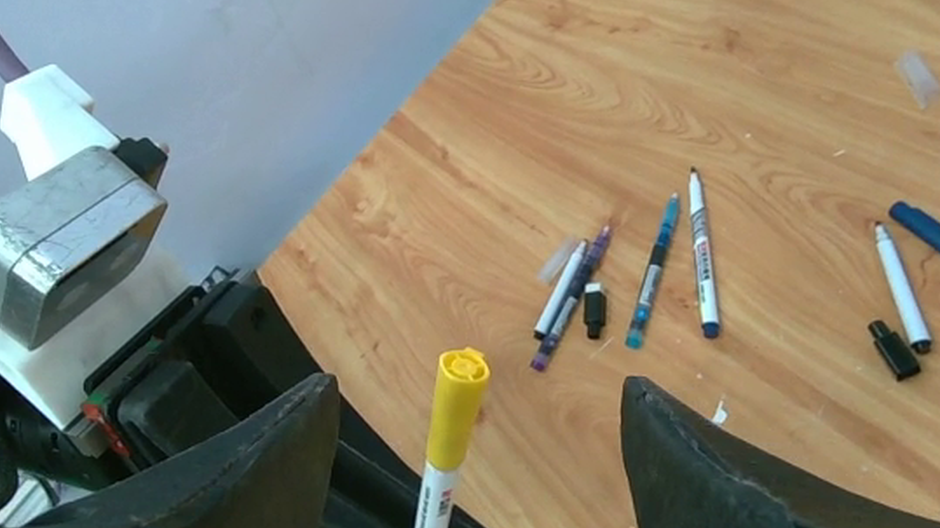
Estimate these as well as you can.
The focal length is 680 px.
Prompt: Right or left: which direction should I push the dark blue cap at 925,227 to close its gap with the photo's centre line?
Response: Left.

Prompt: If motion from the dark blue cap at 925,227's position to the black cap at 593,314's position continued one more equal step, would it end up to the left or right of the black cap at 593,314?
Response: Left.

